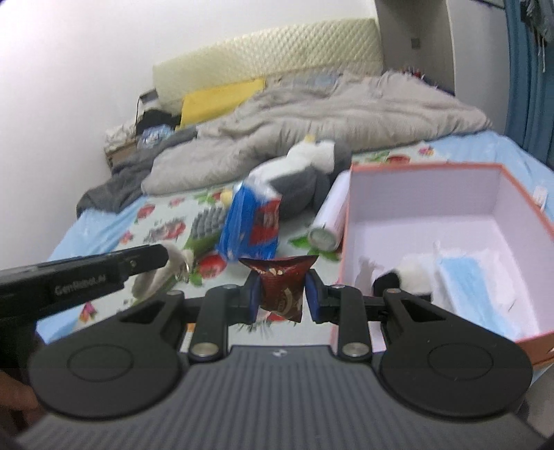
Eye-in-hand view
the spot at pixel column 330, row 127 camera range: 719 mm
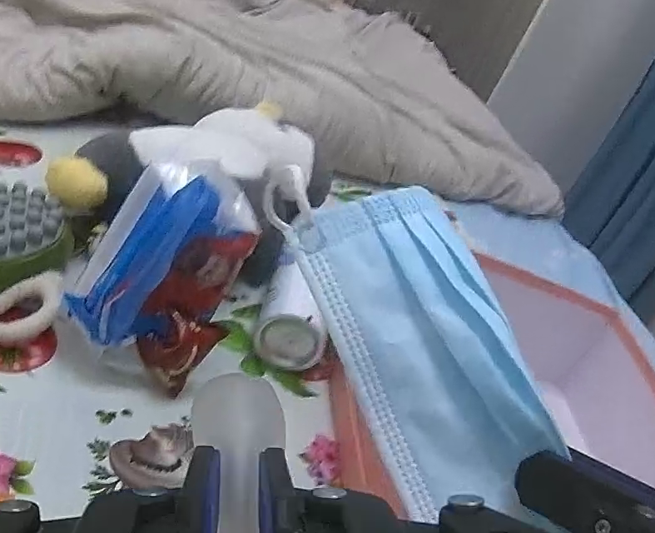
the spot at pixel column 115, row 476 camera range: 360 mm
